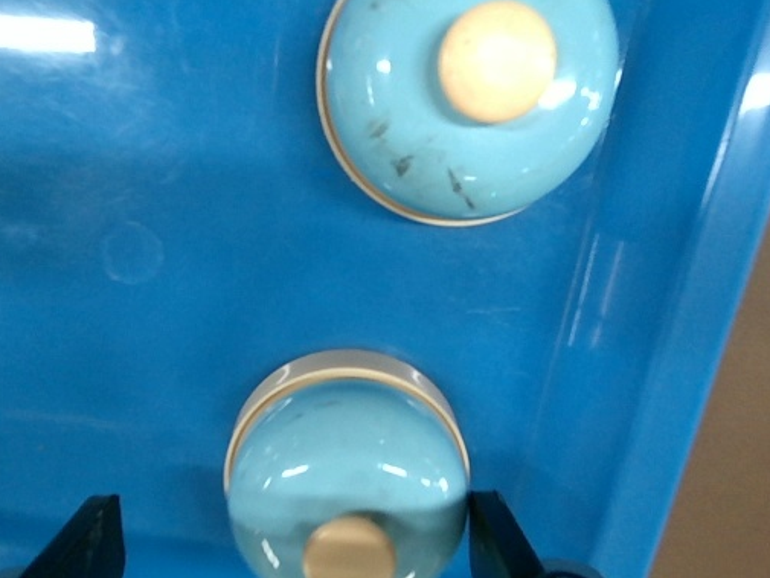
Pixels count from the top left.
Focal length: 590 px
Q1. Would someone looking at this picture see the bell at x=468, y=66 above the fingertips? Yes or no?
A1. yes

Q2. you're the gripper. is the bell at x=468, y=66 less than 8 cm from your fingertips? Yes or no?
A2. no

